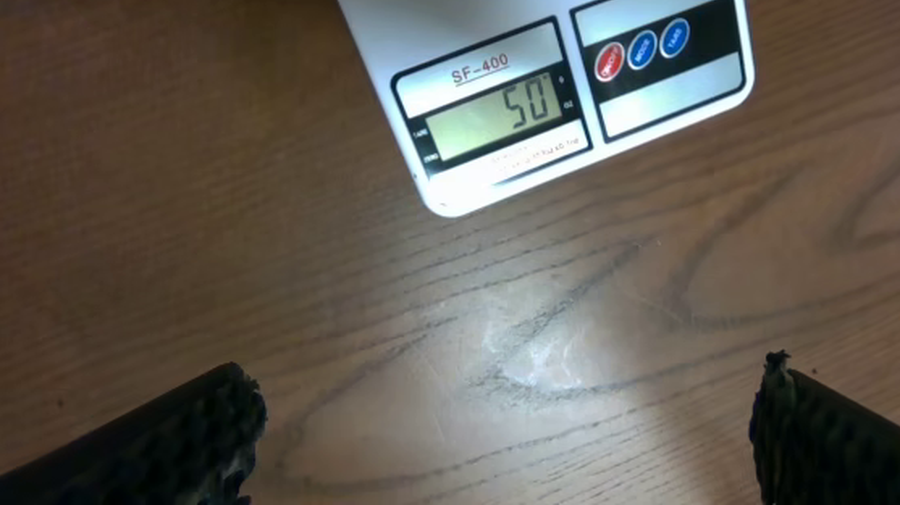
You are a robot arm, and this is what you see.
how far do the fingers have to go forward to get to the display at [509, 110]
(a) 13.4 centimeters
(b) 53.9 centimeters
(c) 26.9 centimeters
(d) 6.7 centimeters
a
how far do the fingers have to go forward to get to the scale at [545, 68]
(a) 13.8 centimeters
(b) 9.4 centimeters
a
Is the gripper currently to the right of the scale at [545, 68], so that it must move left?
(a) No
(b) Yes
a
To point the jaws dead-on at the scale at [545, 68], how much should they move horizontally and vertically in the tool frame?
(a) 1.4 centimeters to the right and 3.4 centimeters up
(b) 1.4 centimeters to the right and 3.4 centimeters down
a
